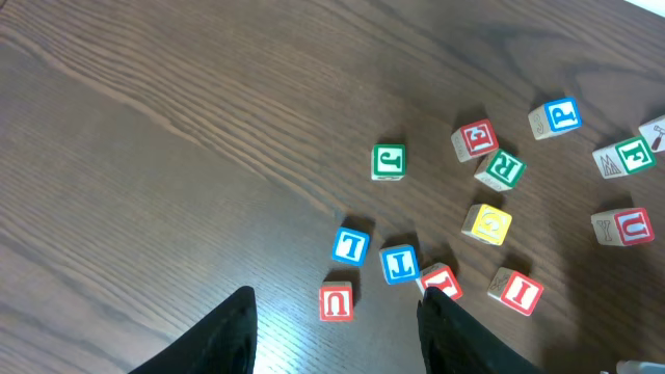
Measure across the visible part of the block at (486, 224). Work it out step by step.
Actual span ≈ 3.2 cm
Edge pixels: (480, 240), (493, 208)
Apparent span = √((493 - 480)² + (240 - 208)²) = 35 px
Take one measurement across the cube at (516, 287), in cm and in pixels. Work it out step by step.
Actual span ≈ 3.2 cm
Edge pixels: (507, 306), (523, 274)
Apparent span = √((523 - 507)² + (306 - 274)²) = 36 px
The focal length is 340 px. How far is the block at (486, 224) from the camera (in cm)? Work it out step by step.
Distance = focal length × actual span / apparent span = 340 × 3.2 / 35 = 31.1 cm
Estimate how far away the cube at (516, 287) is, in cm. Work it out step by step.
Distance = focal length × actual span / apparent span = 340 × 3.2 / 36 = 30.2 cm
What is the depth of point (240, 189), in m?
0.354
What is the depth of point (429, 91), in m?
0.359
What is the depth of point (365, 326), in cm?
33.4
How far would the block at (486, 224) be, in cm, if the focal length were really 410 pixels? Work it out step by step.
Distance = focal length × actual span / apparent span = 410 × 3.2 / 35 = 37.5 cm
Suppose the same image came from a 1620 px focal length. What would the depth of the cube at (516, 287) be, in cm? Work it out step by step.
Distance = focal length × actual span / apparent span = 1620 × 3.2 / 36 = 144.0 cm
